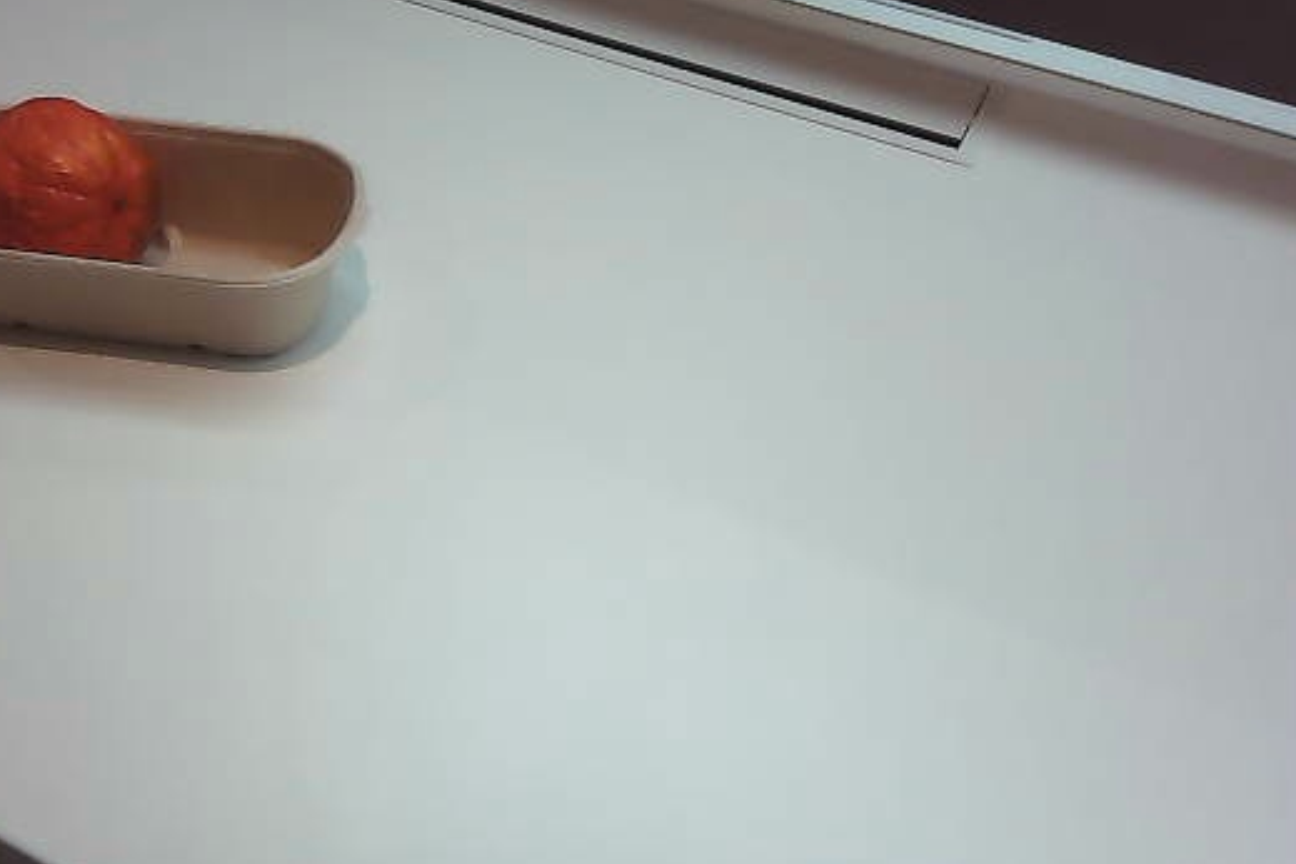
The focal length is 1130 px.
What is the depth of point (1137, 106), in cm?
70.3
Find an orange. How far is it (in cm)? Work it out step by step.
Position in the image: (53, 178)
Edges: (54, 253), (70, 101)
Size in pixels = sqrt((70 - 54)^2 + (253 - 101)^2) = 153 px
Actual size: about 6.1 cm
Distance from the camera = focal length * actual size / size in pixels = 1130 * 6.1 / 153 = 45.1 cm
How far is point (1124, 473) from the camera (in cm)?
46.1
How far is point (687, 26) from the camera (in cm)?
73.3
